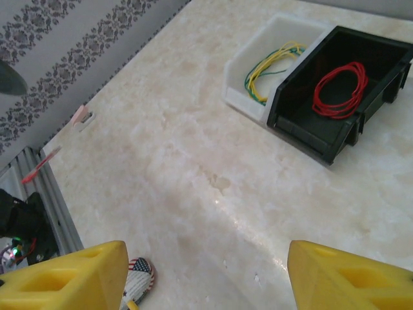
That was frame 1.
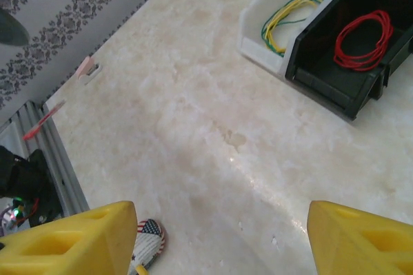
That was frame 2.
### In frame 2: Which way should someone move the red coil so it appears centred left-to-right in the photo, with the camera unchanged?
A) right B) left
B

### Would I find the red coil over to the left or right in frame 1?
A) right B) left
A

